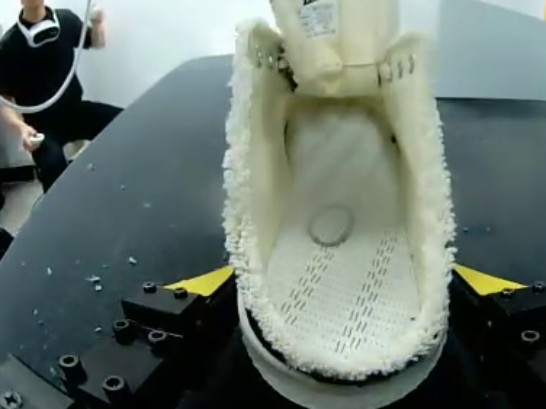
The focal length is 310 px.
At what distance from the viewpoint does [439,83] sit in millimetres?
328

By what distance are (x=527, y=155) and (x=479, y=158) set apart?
0.06m

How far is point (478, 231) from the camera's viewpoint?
0.472ft

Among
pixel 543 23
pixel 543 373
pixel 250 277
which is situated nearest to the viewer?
pixel 543 373

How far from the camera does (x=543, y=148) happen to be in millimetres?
212

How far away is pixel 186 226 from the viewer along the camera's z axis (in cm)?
17.1

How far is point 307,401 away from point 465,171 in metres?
0.20

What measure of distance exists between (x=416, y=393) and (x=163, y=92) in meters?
0.46

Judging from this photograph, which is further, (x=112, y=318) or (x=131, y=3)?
(x=131, y=3)

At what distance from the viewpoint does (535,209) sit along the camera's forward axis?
0.15m

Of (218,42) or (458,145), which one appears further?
(218,42)

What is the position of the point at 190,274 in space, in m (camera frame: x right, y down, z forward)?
(-0.041, 0.034, 0.143)

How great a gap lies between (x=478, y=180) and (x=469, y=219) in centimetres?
5.1

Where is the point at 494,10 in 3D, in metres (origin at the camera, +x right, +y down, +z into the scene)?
(0.274, -0.249, 0.258)

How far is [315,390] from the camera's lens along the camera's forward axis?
0.248 feet

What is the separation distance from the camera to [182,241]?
16.1 centimetres

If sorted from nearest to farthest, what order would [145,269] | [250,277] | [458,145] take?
[250,277] < [145,269] < [458,145]

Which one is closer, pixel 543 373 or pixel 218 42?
pixel 543 373

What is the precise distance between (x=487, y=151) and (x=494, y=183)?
2.26 inches

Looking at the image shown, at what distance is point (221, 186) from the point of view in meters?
0.20

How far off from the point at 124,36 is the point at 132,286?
1.62 metres

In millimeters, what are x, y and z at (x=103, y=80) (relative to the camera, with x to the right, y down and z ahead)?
(-998, -631, 1443)

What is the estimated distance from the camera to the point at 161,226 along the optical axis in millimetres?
172
